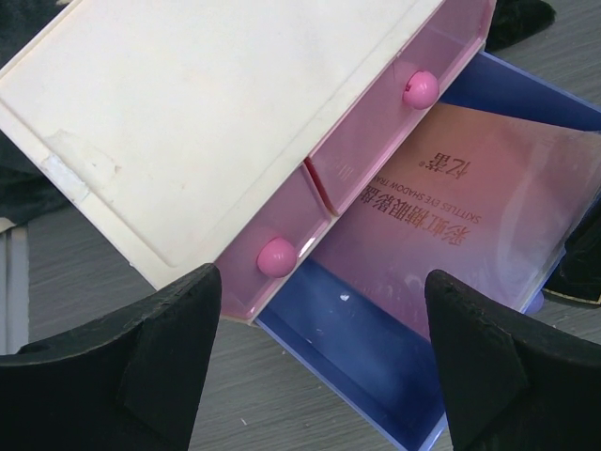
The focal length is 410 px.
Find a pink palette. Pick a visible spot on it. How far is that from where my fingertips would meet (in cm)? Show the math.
Where the fingertips would meet: at (319, 277), depth ≈ 14.9 cm
Pink palette: at (471, 206), depth ≈ 23.9 cm
Forward = object depth - fingertip depth = 23.9 - 14.9 = 9.0 cm
Right of the fingertips ≈ 8.8 cm
Down from the fingertips ≈ -3.1 cm
Straight-line distance = √(forward² + right² + down²) = √(9.0² + 8.8² + (-3.1)²) = 13.0 cm
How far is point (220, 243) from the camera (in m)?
0.16
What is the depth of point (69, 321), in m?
0.43
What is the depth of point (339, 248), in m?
0.27
